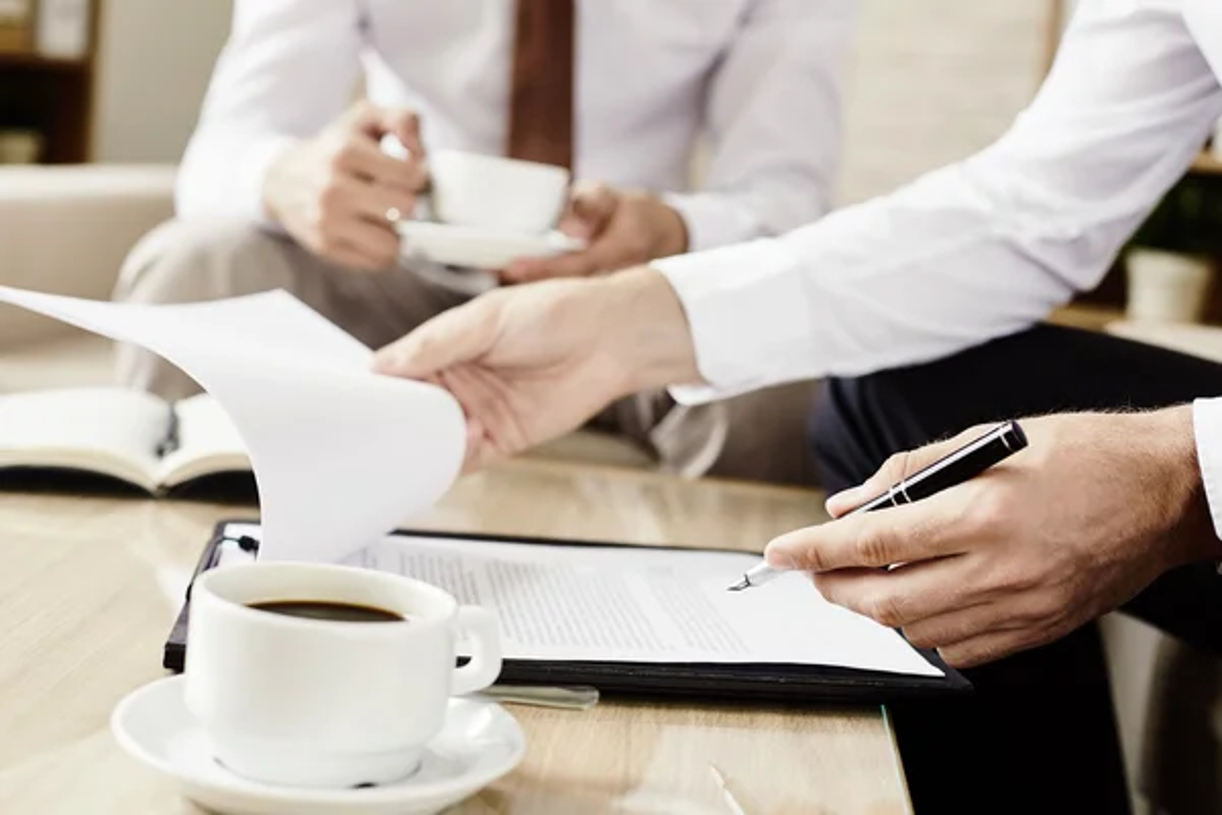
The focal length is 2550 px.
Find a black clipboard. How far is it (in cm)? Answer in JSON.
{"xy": [652, 673], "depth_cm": 105.1}
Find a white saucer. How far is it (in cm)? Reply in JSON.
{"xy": [479, 245], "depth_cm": 167.0}
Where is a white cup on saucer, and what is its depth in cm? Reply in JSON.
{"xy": [328, 669], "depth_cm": 88.1}
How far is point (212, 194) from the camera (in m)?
2.108
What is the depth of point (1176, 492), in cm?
116.3
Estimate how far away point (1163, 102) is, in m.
1.517
